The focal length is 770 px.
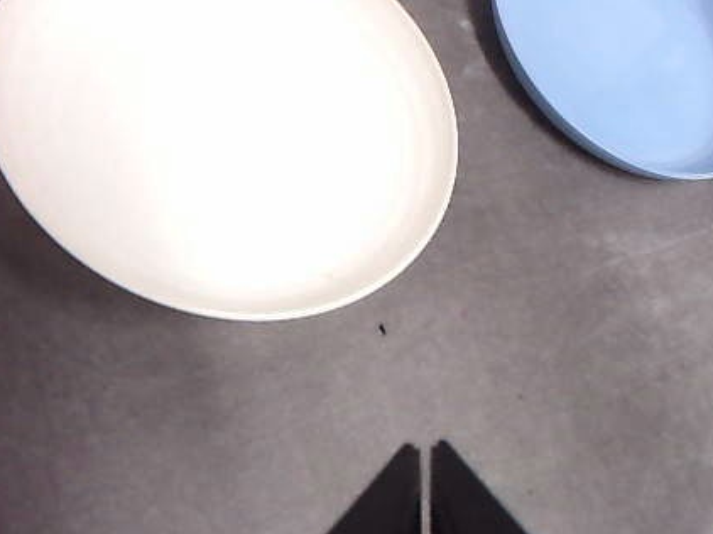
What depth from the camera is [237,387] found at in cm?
31.9

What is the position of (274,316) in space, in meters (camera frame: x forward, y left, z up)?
(0.305, 0.032, -0.020)

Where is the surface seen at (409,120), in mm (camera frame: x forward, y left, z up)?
(377, -26, 72)

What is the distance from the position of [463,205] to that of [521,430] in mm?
116

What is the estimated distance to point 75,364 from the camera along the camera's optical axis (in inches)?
12.00

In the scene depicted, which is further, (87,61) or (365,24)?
(365,24)

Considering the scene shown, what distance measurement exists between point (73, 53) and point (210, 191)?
0.265 feet

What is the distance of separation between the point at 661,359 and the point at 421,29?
0.220m

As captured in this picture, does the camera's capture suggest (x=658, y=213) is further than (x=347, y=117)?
Yes

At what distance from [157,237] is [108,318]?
3.9cm

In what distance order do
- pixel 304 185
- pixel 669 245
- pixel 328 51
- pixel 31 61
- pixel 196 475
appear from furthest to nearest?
pixel 669 245 > pixel 328 51 > pixel 304 185 > pixel 31 61 > pixel 196 475

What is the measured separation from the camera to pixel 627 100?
17.53 inches

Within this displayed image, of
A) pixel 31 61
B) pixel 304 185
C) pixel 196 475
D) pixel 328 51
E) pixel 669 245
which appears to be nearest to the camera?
pixel 196 475

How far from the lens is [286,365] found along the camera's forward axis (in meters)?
0.330

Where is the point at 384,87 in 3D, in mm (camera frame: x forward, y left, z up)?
(383, -14, 89)

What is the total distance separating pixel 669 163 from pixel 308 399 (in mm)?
258

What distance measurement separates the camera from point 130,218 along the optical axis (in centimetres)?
32.7

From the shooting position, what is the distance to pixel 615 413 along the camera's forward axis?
0.371m

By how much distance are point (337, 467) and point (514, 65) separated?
0.758 ft

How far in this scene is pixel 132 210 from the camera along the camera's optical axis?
329mm

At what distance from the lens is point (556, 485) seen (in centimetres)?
34.7

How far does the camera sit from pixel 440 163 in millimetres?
367

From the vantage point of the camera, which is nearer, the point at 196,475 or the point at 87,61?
the point at 196,475
